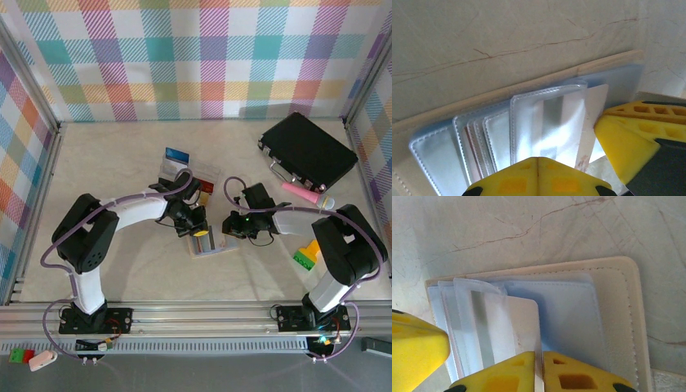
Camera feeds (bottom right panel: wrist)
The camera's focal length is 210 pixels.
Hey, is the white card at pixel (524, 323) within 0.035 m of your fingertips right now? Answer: yep
